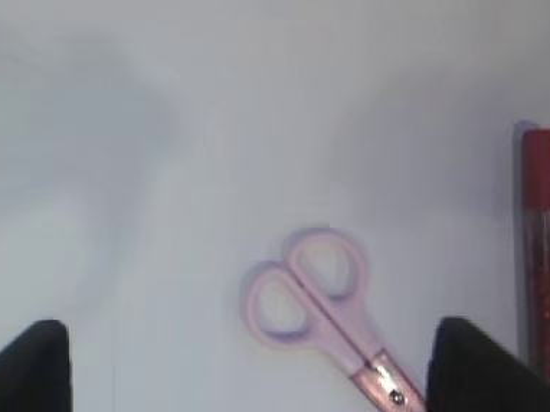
How far would I have to move to get from the red glue at <540, 262> to the pink scissors at <333, 320> in a straight line, in inches?

3.3

In this picture, how far from the camera is the red glue at <540, 262>, in inches?

11.3

the depth at point <396, 100>, in inches?

11.4

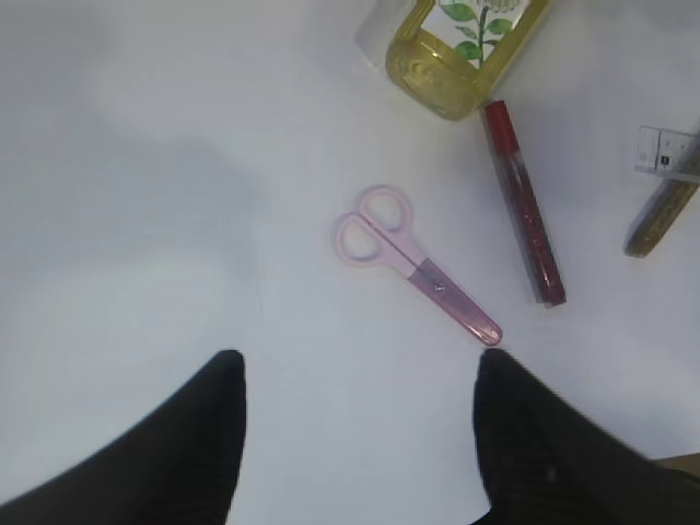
How far would I have to move to get from the pink scissors at <409, 264> to the bottle at <465, 49> in a straight line, in inches?

4.9

In this picture, how far from the camera is the pink scissors at <409, 264>, in inches?

12.9

the depth at point <448, 464>, in inches?

13.0

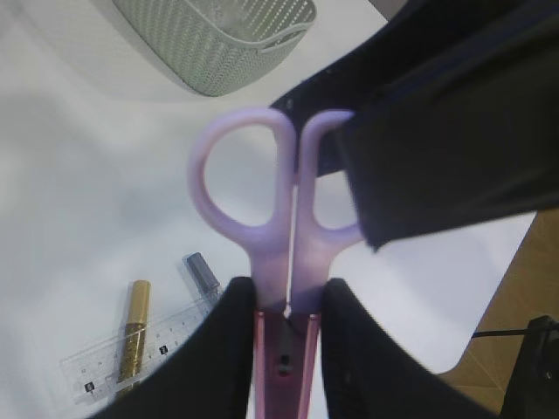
How far would I have to move to get from the scissors at <284, 288> to point <152, 88> in a straight line, in inches?

14.1

In this picture, how far from the camera is the scissors at <284, 288>, in inches?

4.4

the depth at point <332, 55>, in inches?

23.1

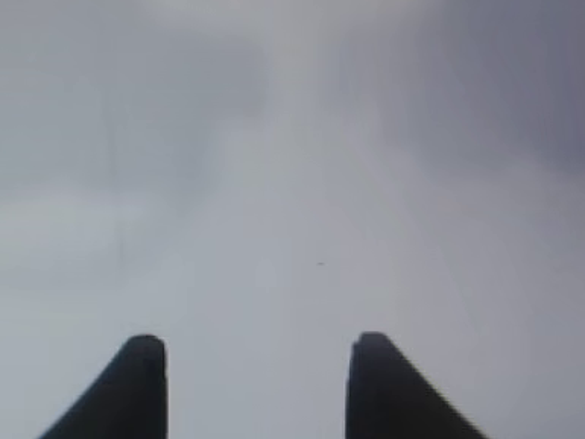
How far would I have to move to get from point <280, 435> to point <426, 38> in a straight line, in inches?

5.2

In this picture, how far from the camera is point <406, 70>, in inches?

8.9

the depth at point <426, 38>, in inches?

8.9

